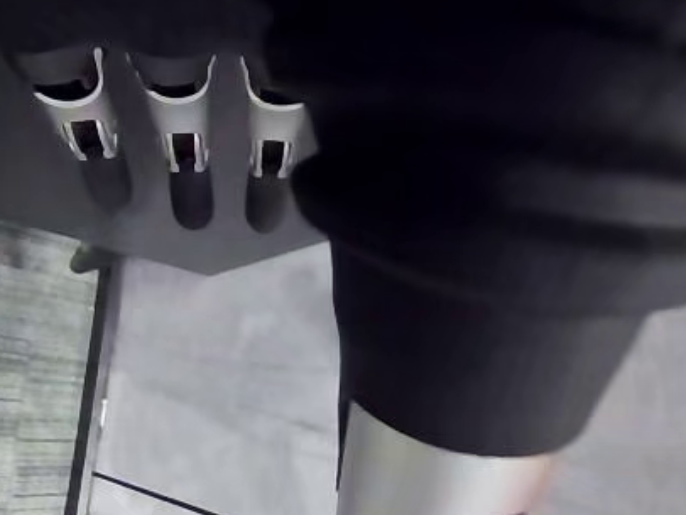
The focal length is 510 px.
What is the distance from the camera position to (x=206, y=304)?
0.531m

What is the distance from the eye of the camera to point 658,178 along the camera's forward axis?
0.052 meters

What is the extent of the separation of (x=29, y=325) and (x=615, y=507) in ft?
2.023

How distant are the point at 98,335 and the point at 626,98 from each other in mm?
707

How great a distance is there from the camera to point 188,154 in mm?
144

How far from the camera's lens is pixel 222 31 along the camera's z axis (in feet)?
0.207

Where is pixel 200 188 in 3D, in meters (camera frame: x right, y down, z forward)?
(-0.045, -0.022, 0.160)

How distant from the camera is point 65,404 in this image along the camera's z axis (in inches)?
23.77

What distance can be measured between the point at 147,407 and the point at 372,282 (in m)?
0.586

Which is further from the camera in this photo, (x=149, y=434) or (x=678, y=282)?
(x=149, y=434)

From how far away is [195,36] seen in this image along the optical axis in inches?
2.56

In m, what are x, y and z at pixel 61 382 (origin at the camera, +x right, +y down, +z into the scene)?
(-0.356, 0.158, 0.604)

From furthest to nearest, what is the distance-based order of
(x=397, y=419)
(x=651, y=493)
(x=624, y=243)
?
1. (x=651, y=493)
2. (x=397, y=419)
3. (x=624, y=243)

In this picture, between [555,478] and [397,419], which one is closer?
[397,419]

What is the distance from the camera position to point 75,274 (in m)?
0.640

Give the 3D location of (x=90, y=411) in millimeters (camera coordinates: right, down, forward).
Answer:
(-329, 200, 623)

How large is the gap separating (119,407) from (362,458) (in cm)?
61.9

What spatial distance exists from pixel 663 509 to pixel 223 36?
0.377 meters

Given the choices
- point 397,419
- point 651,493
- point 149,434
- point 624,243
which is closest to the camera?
point 624,243

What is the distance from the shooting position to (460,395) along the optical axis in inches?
2.83

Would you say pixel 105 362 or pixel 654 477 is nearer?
pixel 654 477

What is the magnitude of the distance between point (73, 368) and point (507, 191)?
2.256 ft

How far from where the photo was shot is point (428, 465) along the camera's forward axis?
0.083m
